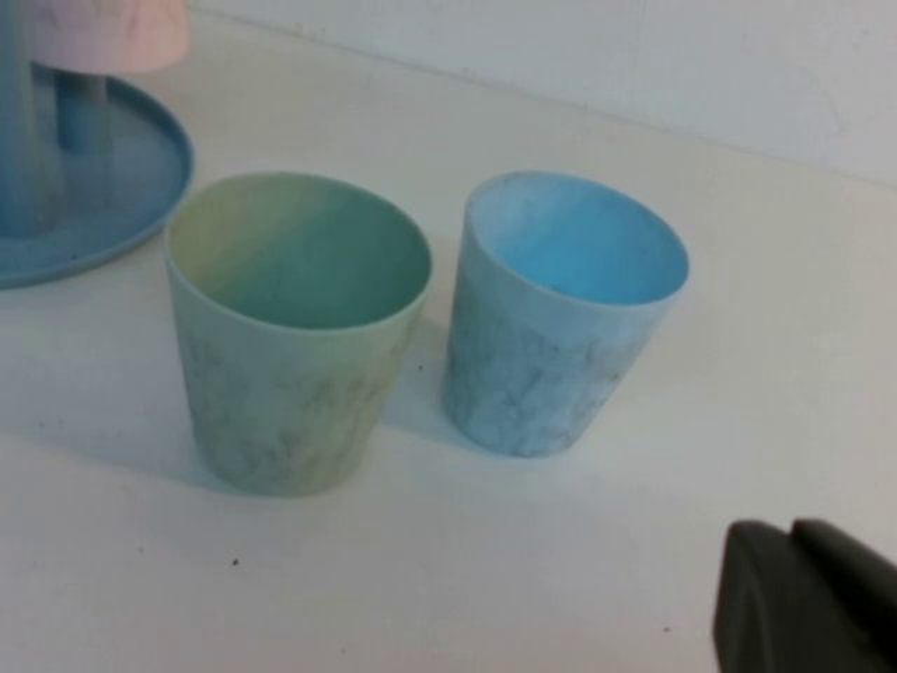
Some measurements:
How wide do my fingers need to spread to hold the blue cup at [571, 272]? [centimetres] ~6.8cm
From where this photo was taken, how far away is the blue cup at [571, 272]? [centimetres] ~33.2cm
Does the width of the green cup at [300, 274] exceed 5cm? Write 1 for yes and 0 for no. 1
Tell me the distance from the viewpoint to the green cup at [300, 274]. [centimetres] ~29.0cm
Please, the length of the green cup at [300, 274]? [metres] ~0.106m
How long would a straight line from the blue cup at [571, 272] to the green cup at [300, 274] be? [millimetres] ~107mm
